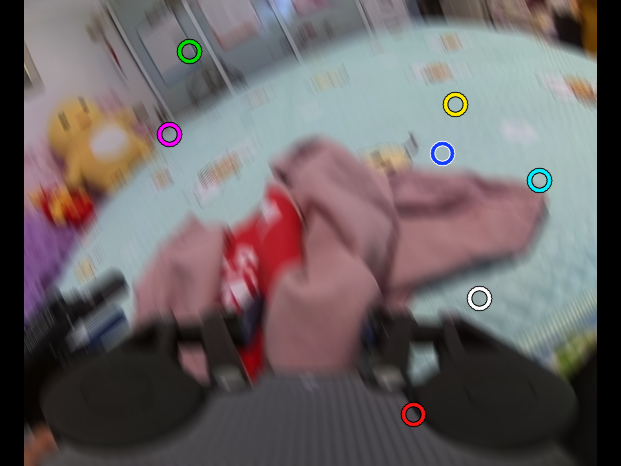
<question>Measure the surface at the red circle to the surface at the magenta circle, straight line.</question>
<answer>approx. 166.2 cm</answer>
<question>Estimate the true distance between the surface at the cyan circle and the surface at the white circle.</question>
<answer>approx. 15.3 cm</answer>
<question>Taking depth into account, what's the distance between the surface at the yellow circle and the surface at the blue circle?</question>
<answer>approx. 15.6 cm</answer>
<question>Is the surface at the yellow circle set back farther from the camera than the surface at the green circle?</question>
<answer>no</answer>
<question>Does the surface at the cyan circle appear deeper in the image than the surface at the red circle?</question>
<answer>yes</answer>
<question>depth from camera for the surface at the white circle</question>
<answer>approx. 16.1 cm</answer>
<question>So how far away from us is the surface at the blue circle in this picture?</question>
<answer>approx. 28.8 cm</answer>
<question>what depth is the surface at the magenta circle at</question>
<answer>approx. 135.0 cm</answer>
